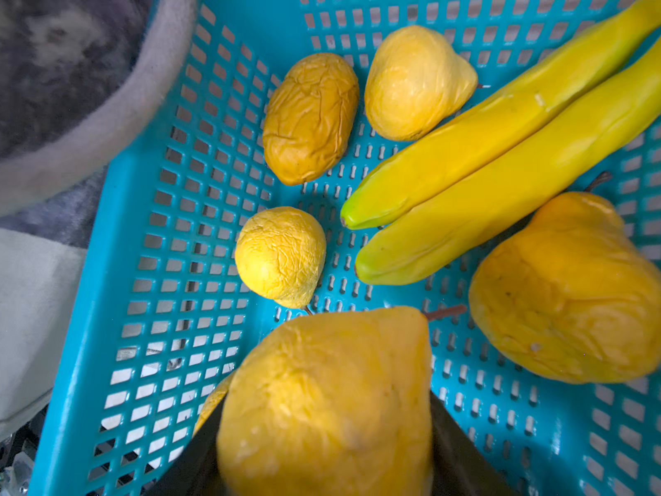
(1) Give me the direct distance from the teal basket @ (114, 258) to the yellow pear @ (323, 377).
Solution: 118 millimeters
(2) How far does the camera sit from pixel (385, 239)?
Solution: 143 millimeters
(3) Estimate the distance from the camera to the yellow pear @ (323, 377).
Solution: 63 millimeters
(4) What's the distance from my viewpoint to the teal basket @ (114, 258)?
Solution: 126 millimeters
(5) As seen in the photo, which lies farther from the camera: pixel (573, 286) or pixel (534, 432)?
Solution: pixel (534, 432)
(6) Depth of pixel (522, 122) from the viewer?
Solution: 141 millimeters
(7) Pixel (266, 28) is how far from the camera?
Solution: 169 millimeters
